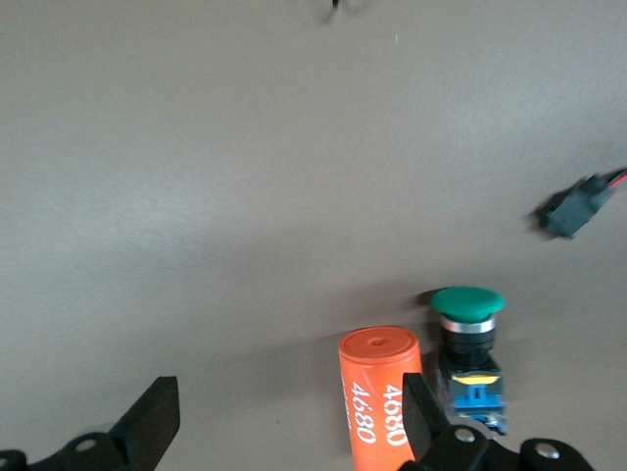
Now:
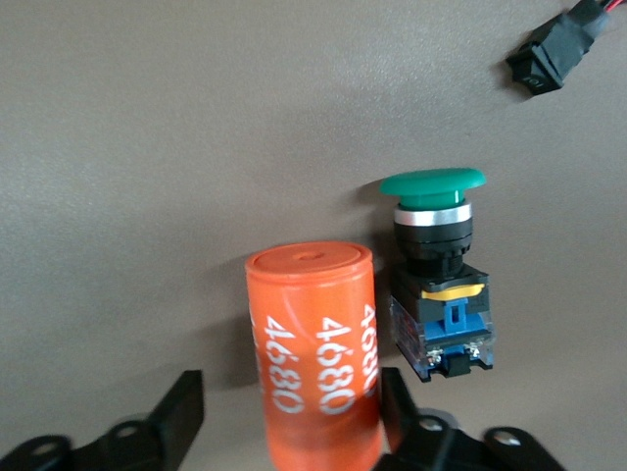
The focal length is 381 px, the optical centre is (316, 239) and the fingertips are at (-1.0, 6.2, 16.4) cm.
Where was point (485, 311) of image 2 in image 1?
[499, 394]
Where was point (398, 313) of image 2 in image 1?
[441, 383]
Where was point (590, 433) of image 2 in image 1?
out of view
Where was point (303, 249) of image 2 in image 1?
[375, 334]
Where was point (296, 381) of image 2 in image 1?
[371, 423]
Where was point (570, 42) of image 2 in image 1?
[579, 209]
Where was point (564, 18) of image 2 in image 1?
[575, 191]
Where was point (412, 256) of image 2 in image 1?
[450, 349]
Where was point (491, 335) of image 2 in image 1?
[503, 411]
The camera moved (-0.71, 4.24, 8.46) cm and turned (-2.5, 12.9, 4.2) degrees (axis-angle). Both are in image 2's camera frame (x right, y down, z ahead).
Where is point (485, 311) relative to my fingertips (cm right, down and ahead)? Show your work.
In image 1: (499, 394)
Lens distortion: small
With the camera's turn undone = (499, 394) rotated by (2.5, -12.9, -4.2) degrees = (409, 354)
Parallax in x = 409 - 485 = -76 px
Pixels from centre = 409 - 316 = 93 px
Depth = (focal length * move right - pixels from centre * move ahead) / parallax = (381 * (-0.71) - 93 * 8.46) / (-76) = (-270.51 - 786.78) / (-76) = -1057.29 / (-76) = 13.9 cm
Right of the camera = (x - centre x) * depth / focal length = (485 - 316) * 13.9 / 381 = 6.2 cm
Down from the camera = (y - centre y) * depth / focal length = (311 - 239) * 13.9 / 381 = 2.6 cm
From the fingertips = (right, down, depth) - fingertips = (6.2, 2.6, 13.9) - (-1.0, 6.2, 16.4) = (7.2, -3.6, -2.5) cm
If I closed now, would that point be between the fingertips? no
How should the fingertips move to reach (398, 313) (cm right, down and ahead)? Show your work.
In image 1: (441, 383)
Lens distortion: small
With the camera's turn undone = (441, 383) rotated by (2.5, -12.9, -4.2) degrees = (359, 352)
Parallax in x = 359 - 398 = -39 px
Pixels from centre = 359 - 316 = 43 px
Depth = (focal length * move right - pixels from centre * move ahead) / parallax = (381 * (-0.71) - 43 * 8.46) / (-39) = (-270.51 - 363.78) / (-39) = -634.29 / (-39) = 16.3 cm
Right of the camera = (x - centre x) * depth / focal length = (398 - 316) * 16.3 / 381 = 3.5 cm
Down from the camera = (y - centre y) * depth / focal length = (313 - 239) * 16.3 / 381 = 3.2 cm
From the fingertips = (right, down, depth) - fingertips = (3.5, 3.2, 16.3) - (-1.0, 6.2, 16.4) = (4.5, -3.0, -0.1) cm
If I closed now, would that point be between the fingertips? no
